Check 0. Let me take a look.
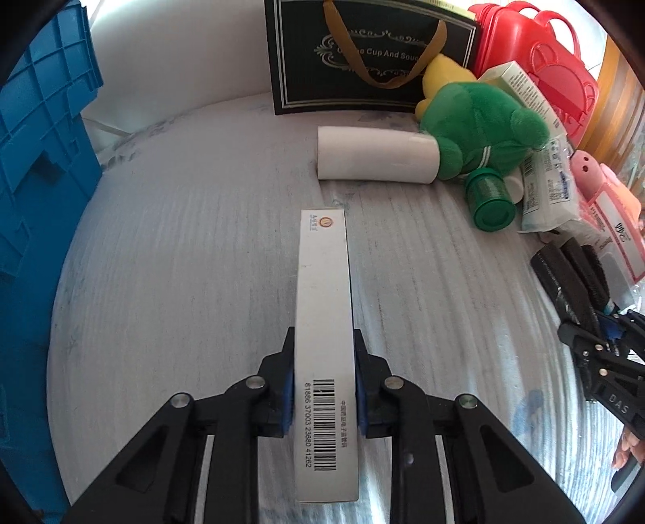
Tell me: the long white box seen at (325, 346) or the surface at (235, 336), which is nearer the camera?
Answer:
The long white box seen at (325, 346), it seems.
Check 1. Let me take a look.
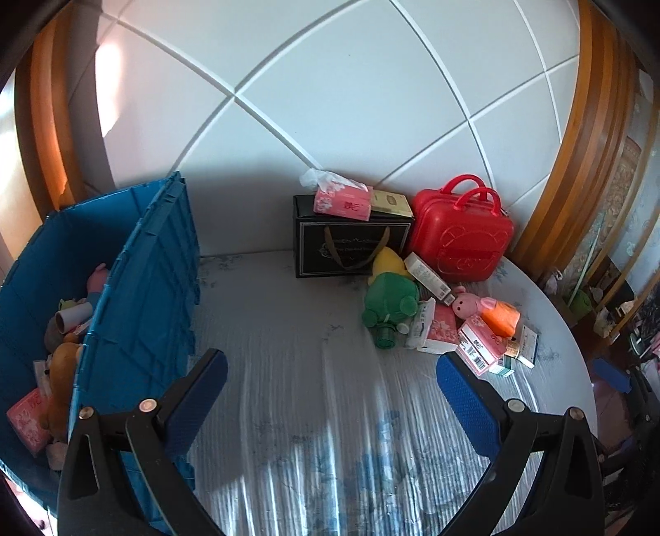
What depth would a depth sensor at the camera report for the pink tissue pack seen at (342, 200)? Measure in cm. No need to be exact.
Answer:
Around 50 cm.
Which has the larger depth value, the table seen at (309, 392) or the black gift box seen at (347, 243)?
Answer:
Looks like the black gift box.
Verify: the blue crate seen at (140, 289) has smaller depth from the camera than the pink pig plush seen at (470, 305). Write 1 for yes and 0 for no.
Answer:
1
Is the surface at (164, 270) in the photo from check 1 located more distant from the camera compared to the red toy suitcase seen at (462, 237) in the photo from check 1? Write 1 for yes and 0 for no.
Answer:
0
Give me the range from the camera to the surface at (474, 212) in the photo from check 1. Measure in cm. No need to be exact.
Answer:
I'd estimate 54 cm.
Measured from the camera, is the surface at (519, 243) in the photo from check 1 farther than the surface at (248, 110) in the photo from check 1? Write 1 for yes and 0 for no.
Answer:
1
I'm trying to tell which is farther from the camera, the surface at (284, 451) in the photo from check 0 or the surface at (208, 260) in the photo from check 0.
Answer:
The surface at (208, 260) in the photo from check 0 is further.
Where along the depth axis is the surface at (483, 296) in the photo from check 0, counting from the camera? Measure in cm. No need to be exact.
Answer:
Roughly 15 cm.
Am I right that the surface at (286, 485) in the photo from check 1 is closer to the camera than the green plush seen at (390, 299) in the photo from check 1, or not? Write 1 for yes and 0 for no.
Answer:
1
